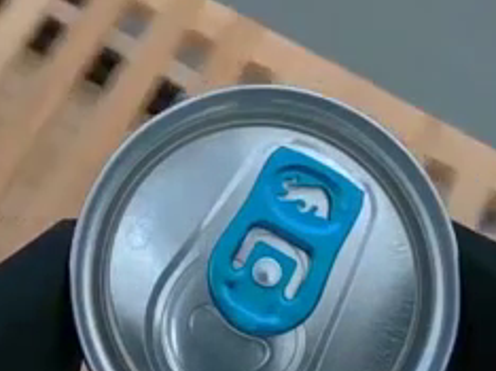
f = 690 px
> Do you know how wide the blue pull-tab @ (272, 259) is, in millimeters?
15
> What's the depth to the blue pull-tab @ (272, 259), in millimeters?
91
